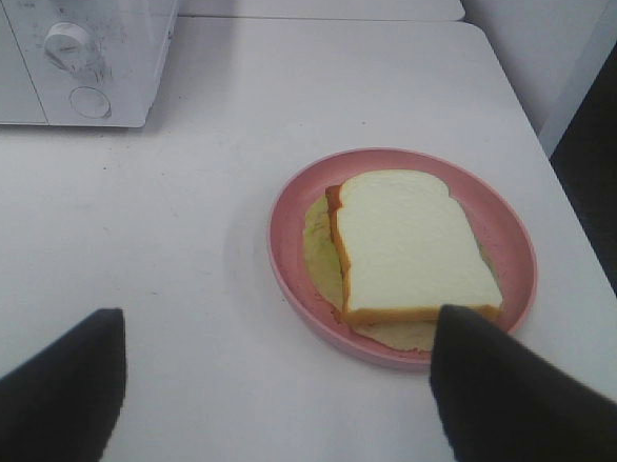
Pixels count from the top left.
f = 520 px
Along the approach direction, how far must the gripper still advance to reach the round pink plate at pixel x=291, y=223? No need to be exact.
31 centimetres
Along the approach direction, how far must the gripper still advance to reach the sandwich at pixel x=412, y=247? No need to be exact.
25 centimetres
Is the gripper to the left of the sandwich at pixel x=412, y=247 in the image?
yes
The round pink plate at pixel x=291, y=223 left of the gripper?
no
